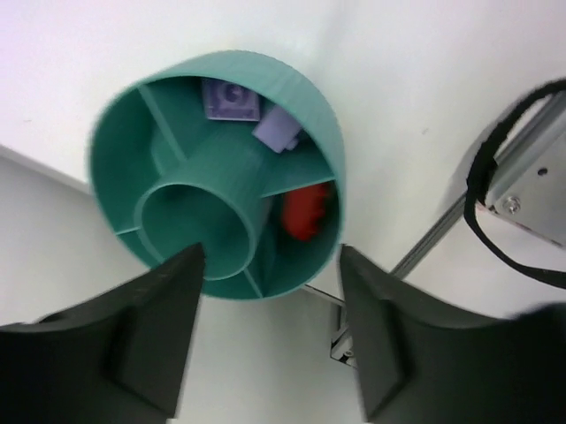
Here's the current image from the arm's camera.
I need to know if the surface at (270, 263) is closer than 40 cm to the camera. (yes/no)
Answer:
yes
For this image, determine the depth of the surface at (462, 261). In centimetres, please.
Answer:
roughly 29.1 cm
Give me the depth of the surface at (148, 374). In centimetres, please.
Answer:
roughly 9.1 cm
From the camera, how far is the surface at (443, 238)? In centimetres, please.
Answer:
roughly 28.3 cm
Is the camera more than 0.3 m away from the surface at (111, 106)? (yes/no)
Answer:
no
